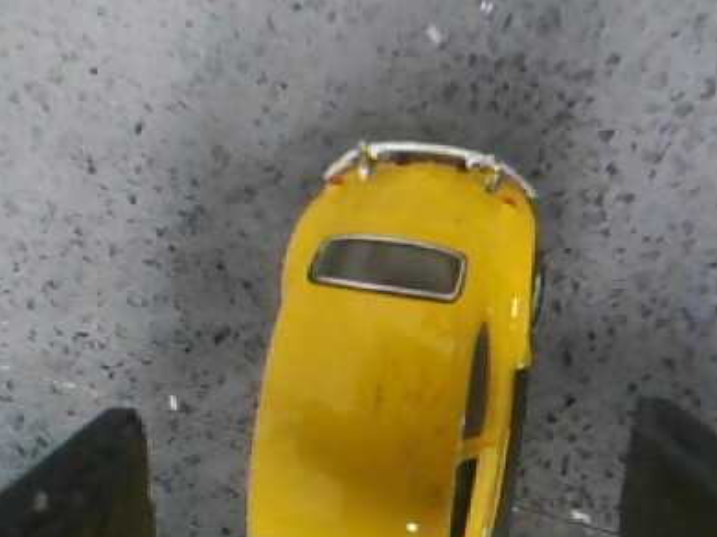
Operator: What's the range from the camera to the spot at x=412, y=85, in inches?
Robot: 7 in.
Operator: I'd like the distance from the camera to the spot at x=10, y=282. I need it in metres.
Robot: Around 0.21 m.
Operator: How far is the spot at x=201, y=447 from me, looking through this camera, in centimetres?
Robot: Depth: 19 cm.
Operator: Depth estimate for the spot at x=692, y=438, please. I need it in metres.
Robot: That's 0.10 m.
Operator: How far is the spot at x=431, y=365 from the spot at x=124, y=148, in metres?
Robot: Straight line: 0.10 m.
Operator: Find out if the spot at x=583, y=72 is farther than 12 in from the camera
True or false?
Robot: False.
